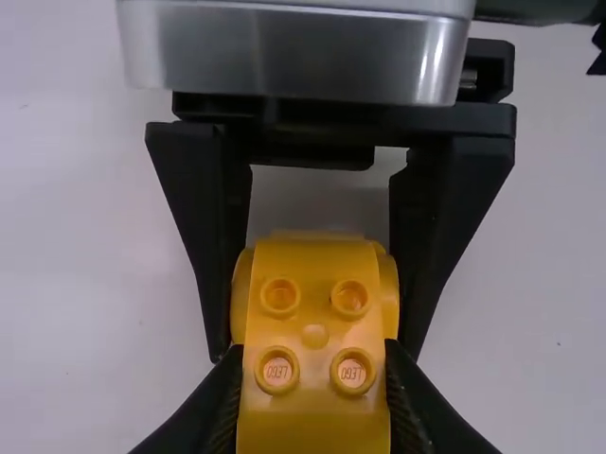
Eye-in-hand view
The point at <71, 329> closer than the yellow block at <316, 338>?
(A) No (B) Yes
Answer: A
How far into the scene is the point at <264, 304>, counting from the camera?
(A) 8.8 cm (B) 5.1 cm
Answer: A
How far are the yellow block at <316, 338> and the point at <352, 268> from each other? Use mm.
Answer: 20 mm
